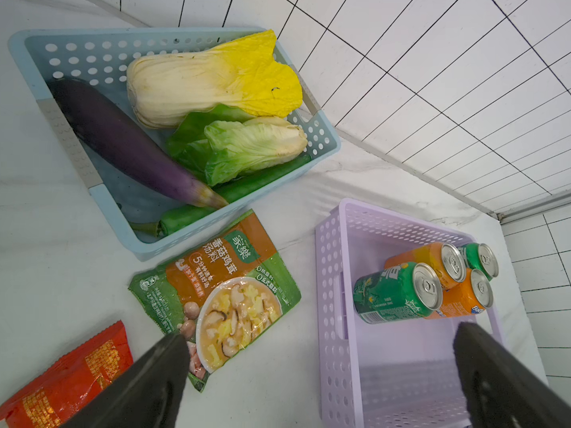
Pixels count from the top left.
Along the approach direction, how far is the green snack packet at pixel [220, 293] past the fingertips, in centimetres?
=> 15.7 cm
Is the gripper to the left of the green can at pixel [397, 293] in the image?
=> yes
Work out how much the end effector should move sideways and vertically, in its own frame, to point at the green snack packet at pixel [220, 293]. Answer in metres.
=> 0.097 m left, 0.143 m down
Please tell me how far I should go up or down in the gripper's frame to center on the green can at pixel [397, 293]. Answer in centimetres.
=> 16.8 cm down
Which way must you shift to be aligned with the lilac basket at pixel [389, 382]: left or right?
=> right
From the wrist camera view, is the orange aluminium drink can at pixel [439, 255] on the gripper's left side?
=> no
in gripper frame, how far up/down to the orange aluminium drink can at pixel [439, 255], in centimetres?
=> 16.0 cm down
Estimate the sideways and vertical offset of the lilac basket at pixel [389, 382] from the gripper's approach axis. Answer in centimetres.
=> 12.1 cm right, 32.3 cm down
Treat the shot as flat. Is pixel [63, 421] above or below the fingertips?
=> below
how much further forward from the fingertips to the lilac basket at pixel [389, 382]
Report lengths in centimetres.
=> 16.9 cm
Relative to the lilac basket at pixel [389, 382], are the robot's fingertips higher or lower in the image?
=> higher
